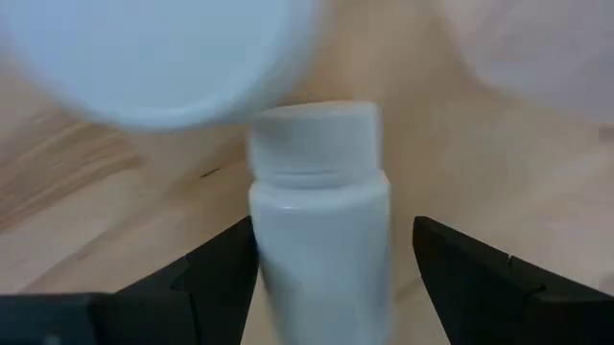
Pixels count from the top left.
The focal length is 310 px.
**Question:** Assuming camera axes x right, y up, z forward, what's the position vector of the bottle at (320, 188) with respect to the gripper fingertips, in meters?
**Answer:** (-0.007, 0.016, -0.027)

